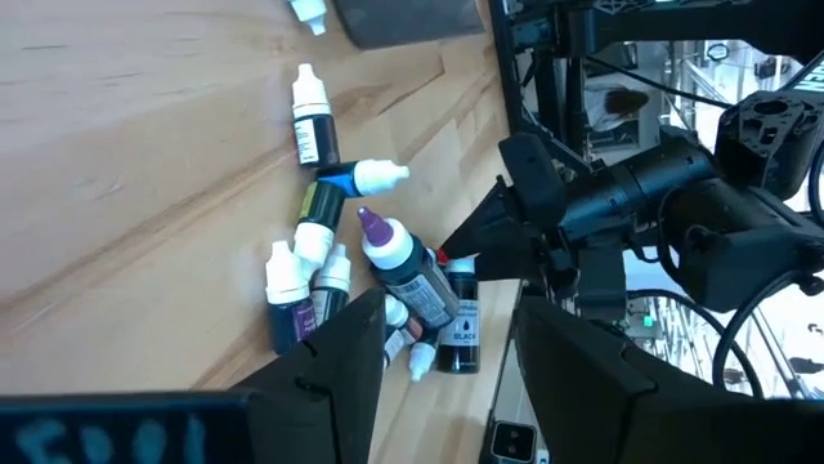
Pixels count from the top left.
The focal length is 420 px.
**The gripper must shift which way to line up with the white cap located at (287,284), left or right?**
left

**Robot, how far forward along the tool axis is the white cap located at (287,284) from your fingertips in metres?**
0.034

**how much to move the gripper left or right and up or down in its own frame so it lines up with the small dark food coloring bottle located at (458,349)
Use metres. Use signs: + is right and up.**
+0.017, -0.105

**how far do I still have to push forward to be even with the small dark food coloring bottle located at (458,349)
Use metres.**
0.130

